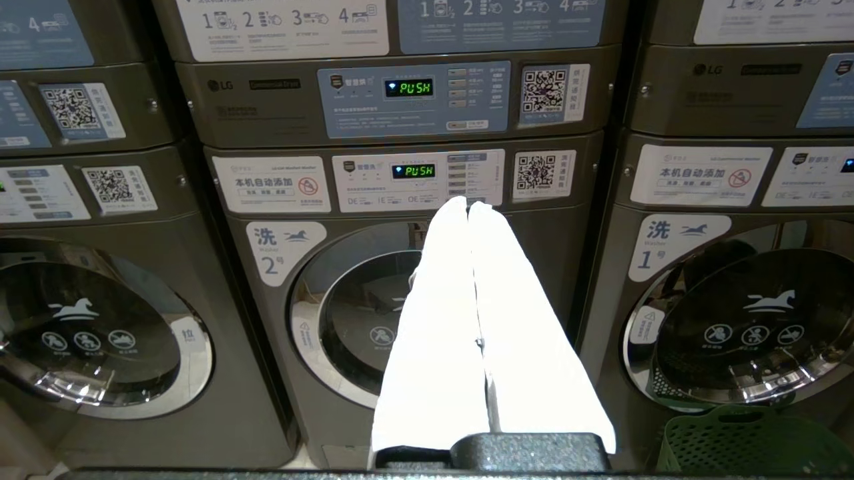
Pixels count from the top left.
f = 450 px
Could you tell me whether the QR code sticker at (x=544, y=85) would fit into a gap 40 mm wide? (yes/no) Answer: no
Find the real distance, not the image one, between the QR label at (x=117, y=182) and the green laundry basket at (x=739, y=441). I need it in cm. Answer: around 143.4 cm
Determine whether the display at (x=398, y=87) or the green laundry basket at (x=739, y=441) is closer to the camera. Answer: the display
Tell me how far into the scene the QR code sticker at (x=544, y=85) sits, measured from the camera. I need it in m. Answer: around 0.661 m
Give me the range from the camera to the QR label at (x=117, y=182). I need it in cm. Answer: around 75.1 cm
